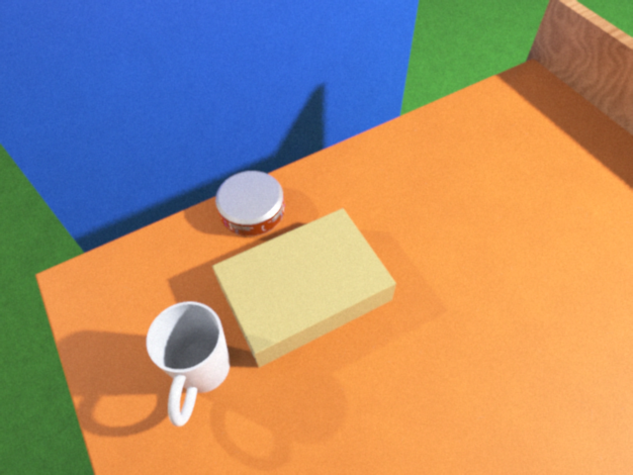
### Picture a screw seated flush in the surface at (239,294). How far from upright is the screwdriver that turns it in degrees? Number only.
0

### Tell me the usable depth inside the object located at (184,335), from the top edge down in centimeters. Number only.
8.1

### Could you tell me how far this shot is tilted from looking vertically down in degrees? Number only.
34

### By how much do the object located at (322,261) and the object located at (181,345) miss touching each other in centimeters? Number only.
2.1

